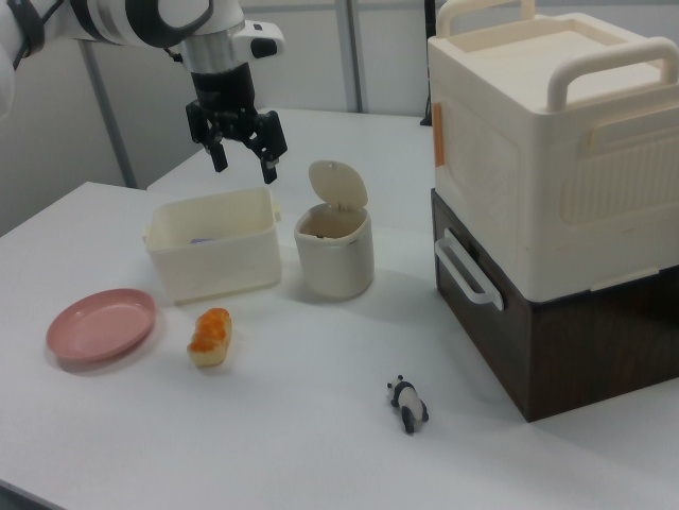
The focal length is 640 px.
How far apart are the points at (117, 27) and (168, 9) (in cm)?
6.0
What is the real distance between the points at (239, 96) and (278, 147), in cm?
8.5
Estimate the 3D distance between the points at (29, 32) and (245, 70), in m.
0.251
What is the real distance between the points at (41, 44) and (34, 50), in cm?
1.1
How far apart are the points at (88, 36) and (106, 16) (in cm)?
6.5
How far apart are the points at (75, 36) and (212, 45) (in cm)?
15.4
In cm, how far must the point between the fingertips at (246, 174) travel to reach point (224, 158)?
4.6
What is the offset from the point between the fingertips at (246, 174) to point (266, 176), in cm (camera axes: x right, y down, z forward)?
3.3, 0.8, -3.8
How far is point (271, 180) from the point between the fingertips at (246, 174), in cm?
5.2
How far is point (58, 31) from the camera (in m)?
0.715
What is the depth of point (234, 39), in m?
0.777
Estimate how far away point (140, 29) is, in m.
0.675
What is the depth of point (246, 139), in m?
0.858
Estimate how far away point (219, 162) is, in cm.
93.6
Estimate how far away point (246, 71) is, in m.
0.823
